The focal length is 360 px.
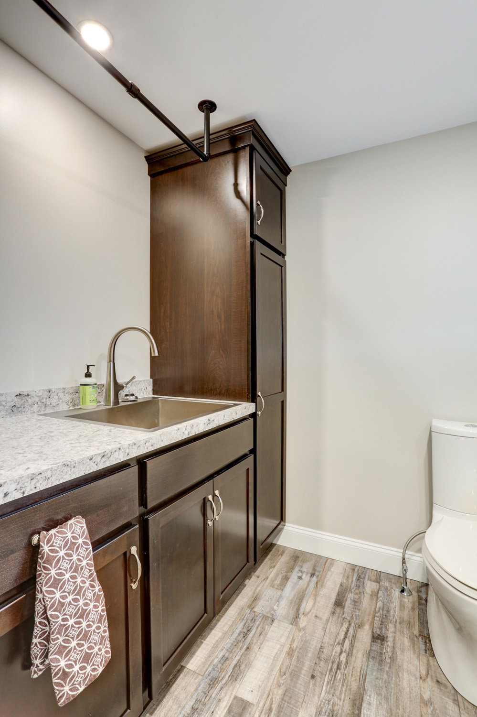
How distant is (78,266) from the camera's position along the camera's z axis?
1.59 meters

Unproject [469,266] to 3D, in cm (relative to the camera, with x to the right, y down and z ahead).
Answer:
(112, -45, 174)

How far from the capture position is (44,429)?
44.9 inches

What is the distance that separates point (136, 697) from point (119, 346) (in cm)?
133

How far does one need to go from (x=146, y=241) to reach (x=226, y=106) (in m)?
0.77

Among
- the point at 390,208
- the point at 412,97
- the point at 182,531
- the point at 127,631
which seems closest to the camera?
the point at 127,631

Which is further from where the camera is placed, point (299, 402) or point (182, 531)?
point (299, 402)

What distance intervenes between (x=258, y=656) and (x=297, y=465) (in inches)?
38.4

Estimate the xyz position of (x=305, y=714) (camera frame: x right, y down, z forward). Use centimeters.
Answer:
(22, 115, 116)

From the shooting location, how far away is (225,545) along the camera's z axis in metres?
1.47

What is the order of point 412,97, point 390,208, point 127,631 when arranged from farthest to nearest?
1. point 390,208
2. point 412,97
3. point 127,631

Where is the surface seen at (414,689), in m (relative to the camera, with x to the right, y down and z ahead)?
(0.61, 1.15, 1.25)

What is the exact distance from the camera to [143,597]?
41.4 inches

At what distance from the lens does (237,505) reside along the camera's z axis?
5.15 feet

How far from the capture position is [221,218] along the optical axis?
1.78 meters

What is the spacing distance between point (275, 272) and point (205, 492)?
123cm

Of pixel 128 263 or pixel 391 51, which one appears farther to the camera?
pixel 128 263

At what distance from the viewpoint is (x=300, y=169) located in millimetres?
2133

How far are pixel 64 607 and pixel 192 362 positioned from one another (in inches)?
49.7

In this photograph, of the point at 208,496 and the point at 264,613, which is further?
the point at 264,613

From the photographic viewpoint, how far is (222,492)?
4.76 ft

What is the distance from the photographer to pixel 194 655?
1.37 meters

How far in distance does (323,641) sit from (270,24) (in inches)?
90.5
